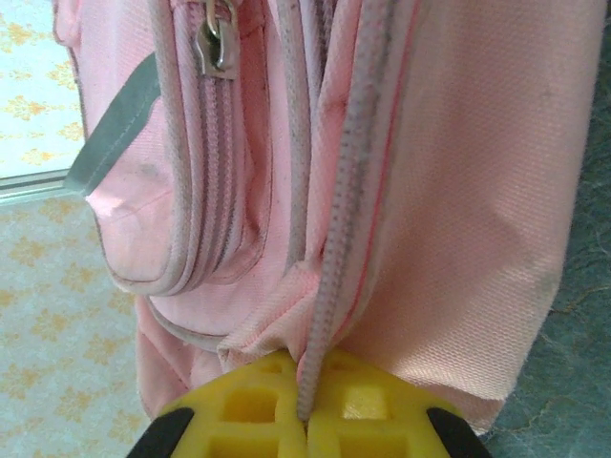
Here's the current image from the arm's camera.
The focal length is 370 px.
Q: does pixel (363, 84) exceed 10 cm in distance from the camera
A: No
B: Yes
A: A
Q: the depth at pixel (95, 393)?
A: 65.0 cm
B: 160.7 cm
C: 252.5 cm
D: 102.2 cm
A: A
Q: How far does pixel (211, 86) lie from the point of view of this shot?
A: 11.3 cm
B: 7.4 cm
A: A
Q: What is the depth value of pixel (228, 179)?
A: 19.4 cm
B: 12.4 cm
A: B
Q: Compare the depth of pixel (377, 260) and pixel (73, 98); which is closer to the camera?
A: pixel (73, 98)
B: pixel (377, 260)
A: B
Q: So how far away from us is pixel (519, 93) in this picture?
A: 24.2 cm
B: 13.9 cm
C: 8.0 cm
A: C
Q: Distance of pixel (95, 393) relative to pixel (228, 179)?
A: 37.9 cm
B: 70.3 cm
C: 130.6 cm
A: B
